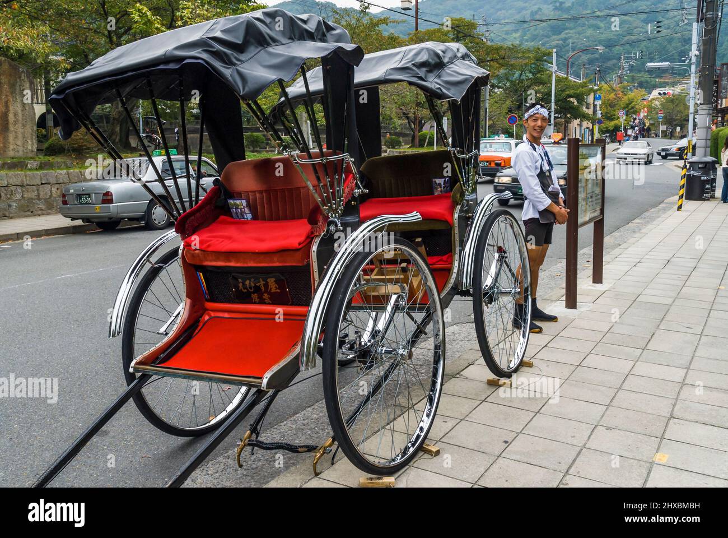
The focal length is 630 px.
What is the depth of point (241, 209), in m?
4.133
